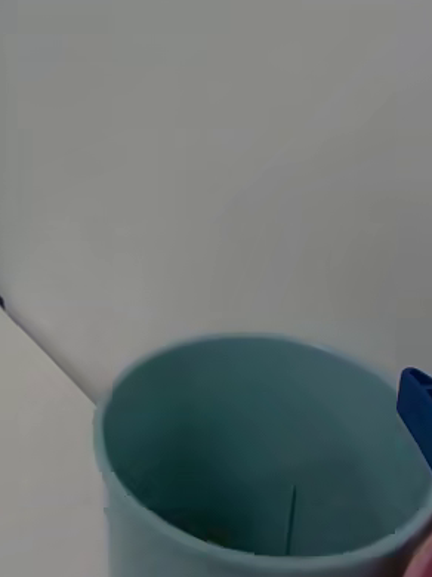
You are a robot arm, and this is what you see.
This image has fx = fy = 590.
Camera-to-light blue bin near (258, 460) range, in cm? Number only.

39.7

Not the pixel distance, the real one: how far is the point at (222, 315) from the point at (153, 125), in cm? Number only.

16.2

Does the camera see the point at (376, 385) from a shorter distance than the point at (246, 429)? Yes or no?

Yes.

Which of the two, the point at (153, 125) or the point at (419, 361), is further from the camera?

point at (153, 125)

Verify: the point at (126, 323) has smaller depth from the camera than the point at (324, 83). Yes or no?

No.

